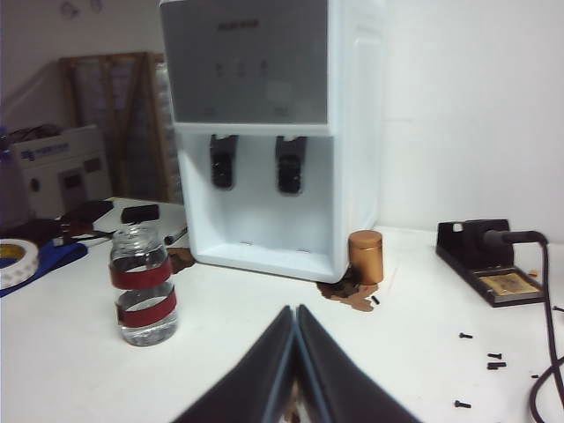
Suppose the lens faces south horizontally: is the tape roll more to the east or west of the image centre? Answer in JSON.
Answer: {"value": "east"}
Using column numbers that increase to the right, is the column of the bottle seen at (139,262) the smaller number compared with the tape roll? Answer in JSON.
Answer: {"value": "no"}
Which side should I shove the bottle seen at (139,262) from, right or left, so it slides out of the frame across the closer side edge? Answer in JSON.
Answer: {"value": "right"}
